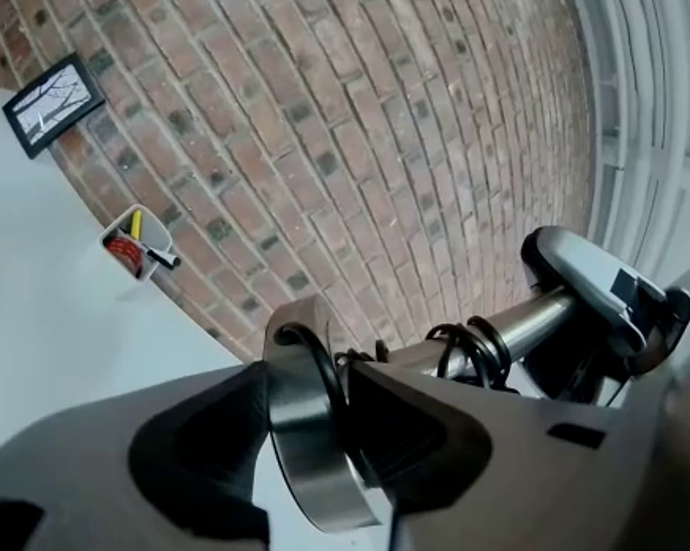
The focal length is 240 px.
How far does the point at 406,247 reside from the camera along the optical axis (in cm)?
58.6

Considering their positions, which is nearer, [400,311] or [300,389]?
[300,389]

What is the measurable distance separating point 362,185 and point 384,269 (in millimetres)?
221

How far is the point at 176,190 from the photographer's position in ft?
1.059

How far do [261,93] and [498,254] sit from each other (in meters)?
0.854

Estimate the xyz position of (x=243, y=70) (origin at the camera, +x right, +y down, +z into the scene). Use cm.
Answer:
(-15.0, -32.3, 27.2)

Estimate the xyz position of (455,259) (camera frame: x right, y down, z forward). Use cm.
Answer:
(32.8, -4.2, 69.1)

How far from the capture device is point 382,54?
338mm

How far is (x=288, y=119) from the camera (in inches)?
13.41

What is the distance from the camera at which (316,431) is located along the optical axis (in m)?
0.090

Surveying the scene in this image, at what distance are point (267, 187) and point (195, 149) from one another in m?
0.141

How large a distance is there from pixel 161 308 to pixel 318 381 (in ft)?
1.368

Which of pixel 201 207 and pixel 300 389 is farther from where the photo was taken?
pixel 201 207

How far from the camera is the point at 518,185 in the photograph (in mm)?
662

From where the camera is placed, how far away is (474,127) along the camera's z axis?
19.45 inches

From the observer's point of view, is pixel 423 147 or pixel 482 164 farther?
pixel 482 164

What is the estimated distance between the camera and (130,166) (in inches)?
10.59
